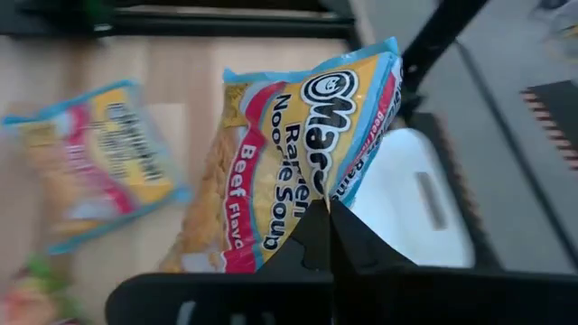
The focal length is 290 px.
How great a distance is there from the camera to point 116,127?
10.96 inches

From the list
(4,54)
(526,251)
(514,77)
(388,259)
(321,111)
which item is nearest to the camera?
(388,259)

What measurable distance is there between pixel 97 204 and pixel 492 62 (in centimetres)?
229.7

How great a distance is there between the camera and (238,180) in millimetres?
137

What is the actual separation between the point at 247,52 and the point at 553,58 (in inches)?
99.80

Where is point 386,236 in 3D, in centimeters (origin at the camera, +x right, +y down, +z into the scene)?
(10.2, 7.5, 31.0)

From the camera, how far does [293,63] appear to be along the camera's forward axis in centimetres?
39.9

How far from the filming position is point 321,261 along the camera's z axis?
6.3 cm

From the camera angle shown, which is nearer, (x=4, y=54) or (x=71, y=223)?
(x=71, y=223)

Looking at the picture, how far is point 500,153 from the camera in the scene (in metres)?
1.53

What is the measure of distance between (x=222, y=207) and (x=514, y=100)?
7.065ft

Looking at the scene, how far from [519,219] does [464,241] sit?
1.48m

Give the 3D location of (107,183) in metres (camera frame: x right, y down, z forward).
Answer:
(-0.162, 0.016, 0.256)

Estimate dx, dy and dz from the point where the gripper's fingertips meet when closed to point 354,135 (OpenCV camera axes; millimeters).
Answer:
(15, -30, 6)

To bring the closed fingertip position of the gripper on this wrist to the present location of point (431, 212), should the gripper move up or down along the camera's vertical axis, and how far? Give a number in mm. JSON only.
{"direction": "down", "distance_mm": 27}

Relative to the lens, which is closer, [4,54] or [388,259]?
[388,259]

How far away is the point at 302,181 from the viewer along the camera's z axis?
11.8 centimetres

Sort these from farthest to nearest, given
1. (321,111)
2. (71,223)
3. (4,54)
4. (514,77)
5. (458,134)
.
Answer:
(514,77) → (458,134) → (4,54) → (71,223) → (321,111)

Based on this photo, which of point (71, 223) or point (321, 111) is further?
point (71, 223)

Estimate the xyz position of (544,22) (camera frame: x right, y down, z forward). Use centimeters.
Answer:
(191.2, -108.6, 217.1)

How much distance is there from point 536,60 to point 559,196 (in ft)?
3.42

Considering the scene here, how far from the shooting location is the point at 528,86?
1.82 meters

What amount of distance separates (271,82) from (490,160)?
1717 mm

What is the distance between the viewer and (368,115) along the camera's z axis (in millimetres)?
119

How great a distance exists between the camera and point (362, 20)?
42.8cm

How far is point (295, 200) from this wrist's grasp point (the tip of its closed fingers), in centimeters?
1.3

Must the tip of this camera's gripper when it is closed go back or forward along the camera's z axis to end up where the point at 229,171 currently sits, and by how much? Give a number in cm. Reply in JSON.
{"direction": "forward", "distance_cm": 3.4}
